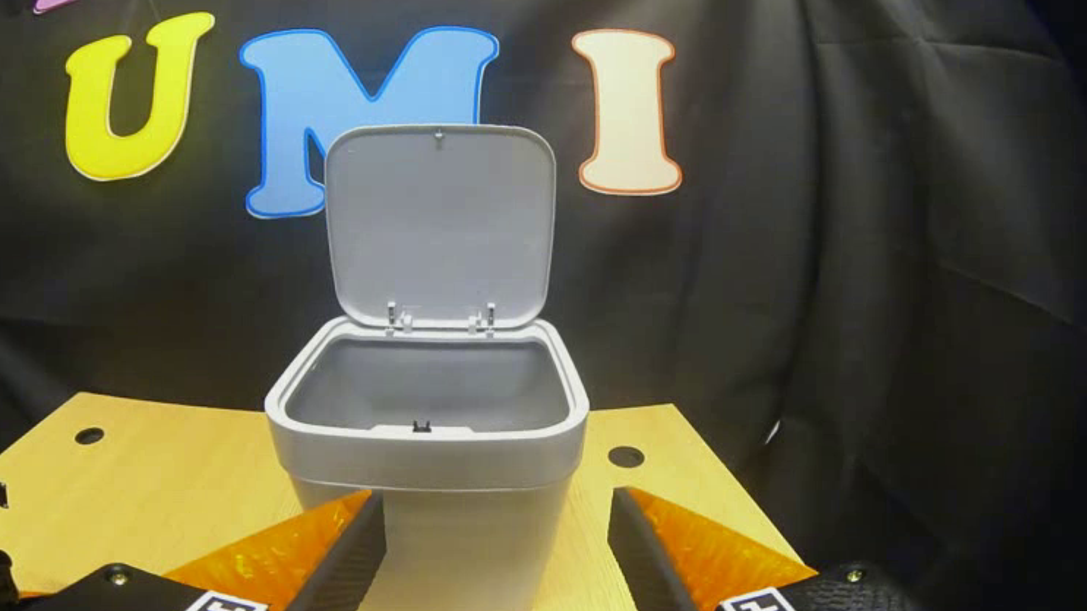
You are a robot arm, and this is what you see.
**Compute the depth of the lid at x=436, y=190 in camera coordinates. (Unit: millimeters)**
About 381 mm.

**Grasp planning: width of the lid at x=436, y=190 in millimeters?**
About 197 mm.

